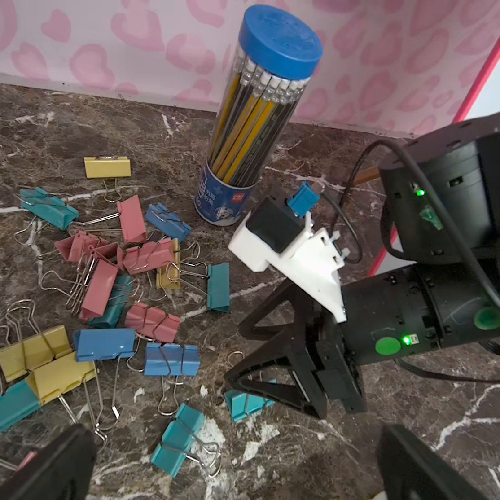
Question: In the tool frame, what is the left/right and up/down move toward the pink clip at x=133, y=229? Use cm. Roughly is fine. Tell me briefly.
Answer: You'd move 11 centimeters to the left and 3 centimeters down.

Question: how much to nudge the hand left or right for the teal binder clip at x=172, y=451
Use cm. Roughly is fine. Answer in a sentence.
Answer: Taken left-right from the claw, the teal binder clip at x=172, y=451 is located 5 centimeters to the left.

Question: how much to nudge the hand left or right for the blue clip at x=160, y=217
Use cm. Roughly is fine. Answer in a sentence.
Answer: Taken left-right from the claw, the blue clip at x=160, y=217 is located 9 centimeters to the left.

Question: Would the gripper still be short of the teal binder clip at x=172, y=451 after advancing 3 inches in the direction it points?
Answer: yes

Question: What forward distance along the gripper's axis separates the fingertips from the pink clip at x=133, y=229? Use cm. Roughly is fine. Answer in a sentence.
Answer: To be level with the pink clip at x=133, y=229, the gripper must still advance 26 centimeters.

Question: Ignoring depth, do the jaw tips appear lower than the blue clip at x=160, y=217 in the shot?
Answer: Yes.

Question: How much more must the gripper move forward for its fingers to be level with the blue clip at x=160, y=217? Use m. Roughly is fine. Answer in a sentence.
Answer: Along the tool axis, the blue clip at x=160, y=217 sits beyond the tool tip by 0.28 meters.

